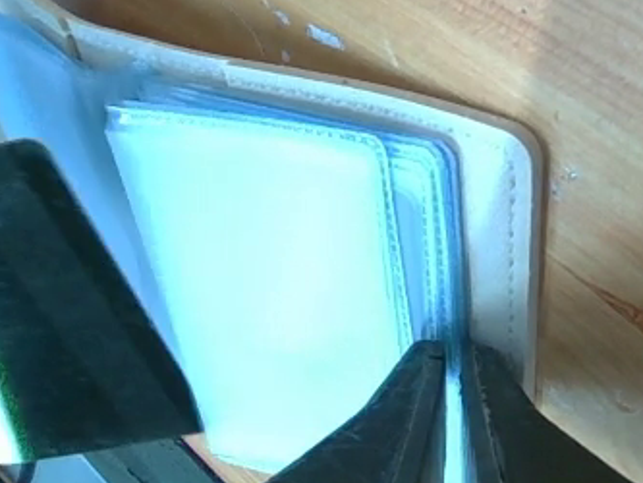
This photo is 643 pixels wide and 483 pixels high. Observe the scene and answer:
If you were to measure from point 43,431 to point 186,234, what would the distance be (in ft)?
0.208

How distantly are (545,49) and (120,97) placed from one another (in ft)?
0.321

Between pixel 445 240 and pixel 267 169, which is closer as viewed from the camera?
pixel 445 240

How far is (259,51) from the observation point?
159 millimetres

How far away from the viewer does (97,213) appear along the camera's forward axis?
0.194 metres

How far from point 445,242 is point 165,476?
258 mm

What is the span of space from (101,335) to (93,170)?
0.115ft

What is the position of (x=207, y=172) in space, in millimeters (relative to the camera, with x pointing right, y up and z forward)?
(-21, 13, 163)

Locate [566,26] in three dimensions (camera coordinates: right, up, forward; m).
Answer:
(0.031, 0.027, 0.102)

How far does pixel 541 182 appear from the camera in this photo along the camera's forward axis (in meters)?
0.118

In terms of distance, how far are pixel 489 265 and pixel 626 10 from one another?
4.9cm

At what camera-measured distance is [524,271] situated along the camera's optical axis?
0.411 feet

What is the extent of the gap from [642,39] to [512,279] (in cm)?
4.6

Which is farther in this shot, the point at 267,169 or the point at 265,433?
the point at 265,433

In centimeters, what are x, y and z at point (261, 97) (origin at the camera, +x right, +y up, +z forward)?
(-1.0, 2.5, 15.1)

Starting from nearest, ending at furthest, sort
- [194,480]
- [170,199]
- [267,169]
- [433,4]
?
[433,4], [267,169], [170,199], [194,480]

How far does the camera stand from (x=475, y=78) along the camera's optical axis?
118mm

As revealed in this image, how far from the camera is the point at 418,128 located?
12.9cm

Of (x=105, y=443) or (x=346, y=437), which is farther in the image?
(x=105, y=443)

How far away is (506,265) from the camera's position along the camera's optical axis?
12.7 cm

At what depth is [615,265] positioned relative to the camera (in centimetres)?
11.4

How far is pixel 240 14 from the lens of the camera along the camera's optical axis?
15.8 cm

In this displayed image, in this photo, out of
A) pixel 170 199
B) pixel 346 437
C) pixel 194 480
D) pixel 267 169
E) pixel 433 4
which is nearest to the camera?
pixel 346 437
